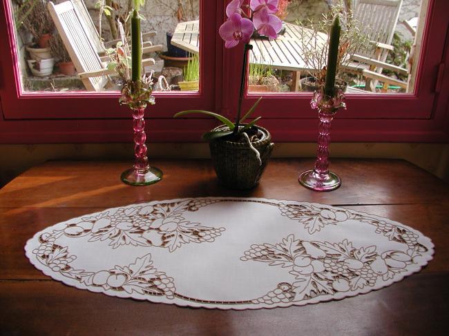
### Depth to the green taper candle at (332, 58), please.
1.55 m

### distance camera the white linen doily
1.38 m

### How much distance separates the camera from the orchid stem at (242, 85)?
1.59 m

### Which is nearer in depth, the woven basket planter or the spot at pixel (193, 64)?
the woven basket planter

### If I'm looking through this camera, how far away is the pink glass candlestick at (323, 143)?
1.66 m

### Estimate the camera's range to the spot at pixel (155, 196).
1.60 m

